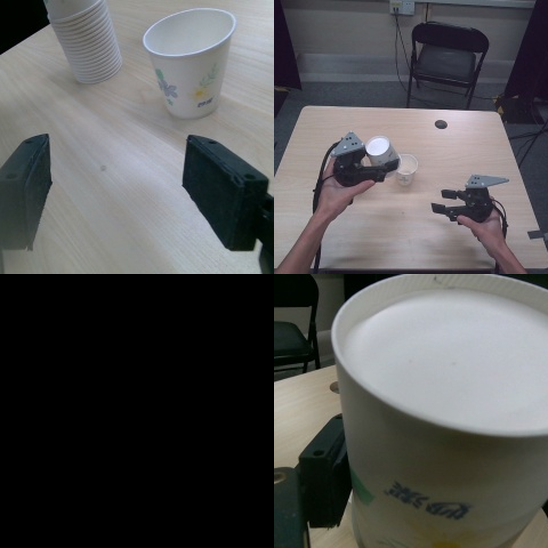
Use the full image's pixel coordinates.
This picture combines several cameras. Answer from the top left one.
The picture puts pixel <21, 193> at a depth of 66 millimetres.
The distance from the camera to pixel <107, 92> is 316 millimetres.
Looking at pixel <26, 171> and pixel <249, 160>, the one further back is pixel <249, 160>.
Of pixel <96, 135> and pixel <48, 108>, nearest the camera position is pixel <96, 135>.
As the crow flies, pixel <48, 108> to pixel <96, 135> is 97 millimetres.
